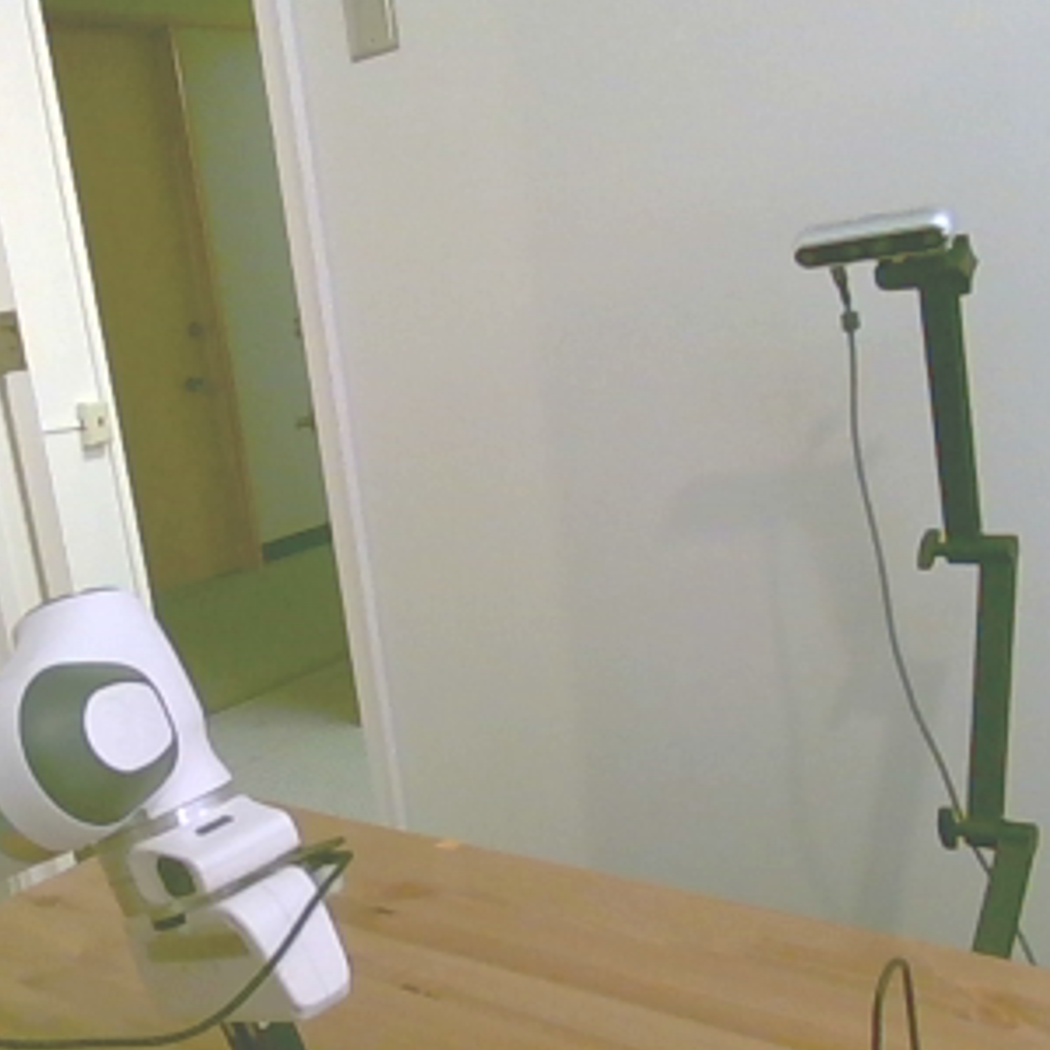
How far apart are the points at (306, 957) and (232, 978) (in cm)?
6.6
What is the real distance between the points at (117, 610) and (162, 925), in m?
0.177
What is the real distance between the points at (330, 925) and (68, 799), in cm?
15.5
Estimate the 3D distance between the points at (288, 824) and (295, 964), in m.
0.075
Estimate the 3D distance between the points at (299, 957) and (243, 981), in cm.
5.5
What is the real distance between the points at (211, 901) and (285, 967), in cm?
5.3
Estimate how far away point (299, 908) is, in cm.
72.1
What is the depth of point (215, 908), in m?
0.722
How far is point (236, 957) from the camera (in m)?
0.745
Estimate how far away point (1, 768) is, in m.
0.661
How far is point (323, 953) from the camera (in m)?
0.719
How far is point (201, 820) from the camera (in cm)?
75.8
